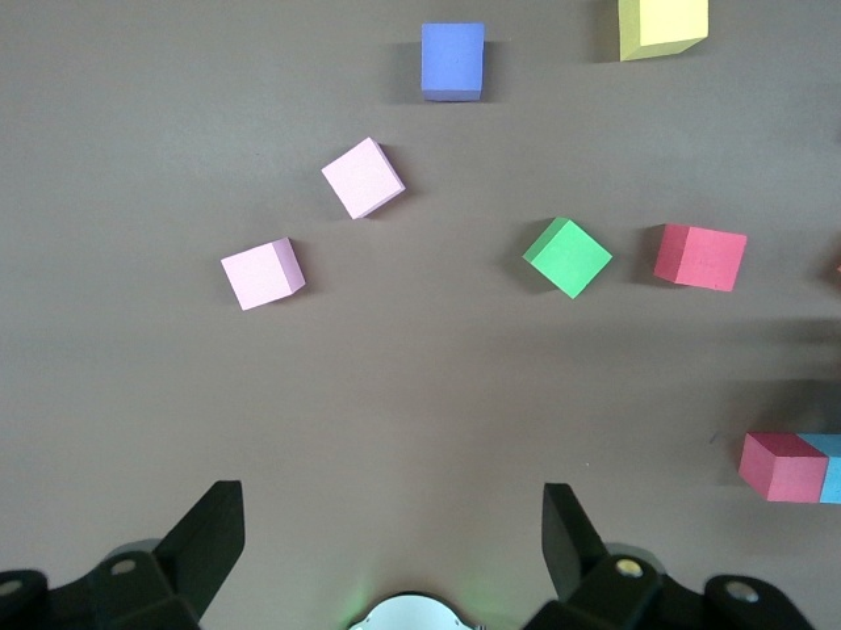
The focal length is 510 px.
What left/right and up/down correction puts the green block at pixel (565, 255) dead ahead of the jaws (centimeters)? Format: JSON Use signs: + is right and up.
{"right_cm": 15.7, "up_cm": 9.8}
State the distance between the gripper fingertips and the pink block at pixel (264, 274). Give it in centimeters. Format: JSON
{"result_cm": 43.3}
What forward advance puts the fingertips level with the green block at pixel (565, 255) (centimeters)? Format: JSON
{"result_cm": 38.0}
